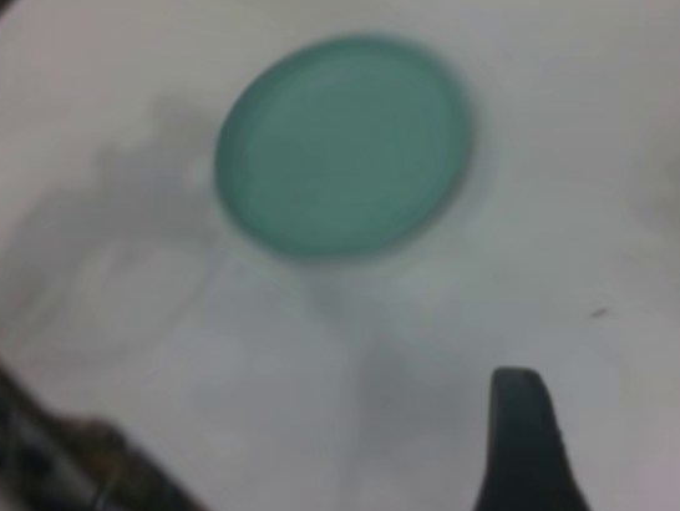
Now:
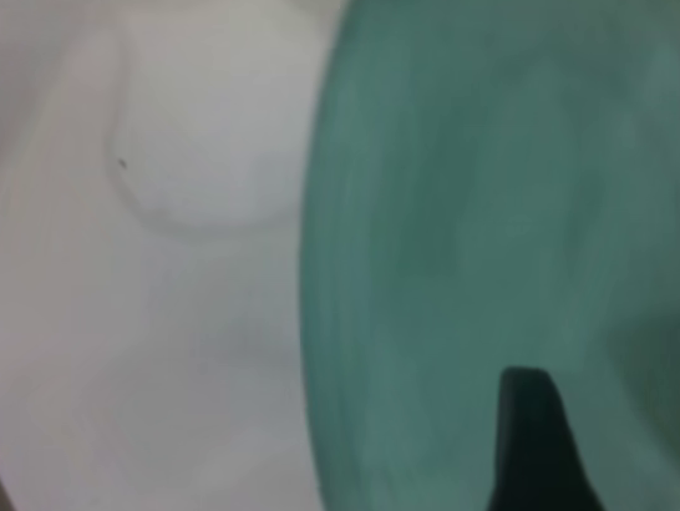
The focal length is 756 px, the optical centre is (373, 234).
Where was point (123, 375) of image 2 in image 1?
[230, 377]
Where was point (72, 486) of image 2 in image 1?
[211, 455]
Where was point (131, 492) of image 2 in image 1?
[253, 443]
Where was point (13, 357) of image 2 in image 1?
[150, 393]
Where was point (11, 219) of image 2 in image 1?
[130, 313]
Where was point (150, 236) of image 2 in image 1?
[227, 292]
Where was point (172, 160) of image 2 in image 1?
[232, 246]
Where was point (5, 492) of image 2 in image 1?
[163, 477]
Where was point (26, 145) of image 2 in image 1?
[131, 267]
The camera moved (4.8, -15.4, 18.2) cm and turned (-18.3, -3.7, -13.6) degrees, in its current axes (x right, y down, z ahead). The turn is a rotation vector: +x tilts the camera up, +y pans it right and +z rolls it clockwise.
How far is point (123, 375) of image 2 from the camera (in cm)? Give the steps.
Match in image 1: (230, 377)
Lens distortion: small
With the camera's turn undone = (230, 377) rotated by (18.3, 3.7, 13.6) degrees = (280, 104)
Disparity in y = 104 - 375 = -271 px
Pixels from centre = 104 - 234 = -130 px
Depth = (focal length * move down - pixels from centre * move ahead) / disparity = (756 * (-15.4) - (-130) * 18.2) / (-271) = (-11642.4 - (-2366)) / (-271) = -9276.4 / (-271) = 34.2 cm
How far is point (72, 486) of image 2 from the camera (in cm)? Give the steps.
Match in image 1: (211, 455)
Lens distortion: small
With the camera's turn undone = (211, 455) rotated by (18.3, 3.7, 13.6) degrees = (249, 172)
Disparity in y = 172 - 486 = -314 px
Pixels from centre = 172 - 234 = -62 px
Depth = (focal length * move down - pixels from centre * move ahead) / disparity = (756 * (-15.4) - (-62) * 18.2) / (-314) = (-11642.4 - (-1128.4)) / (-314) = -10514 / (-314) = 33.5 cm
